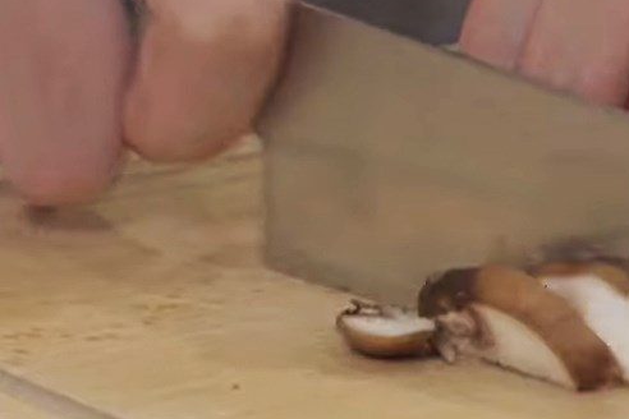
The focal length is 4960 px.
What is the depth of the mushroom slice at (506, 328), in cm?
79.2
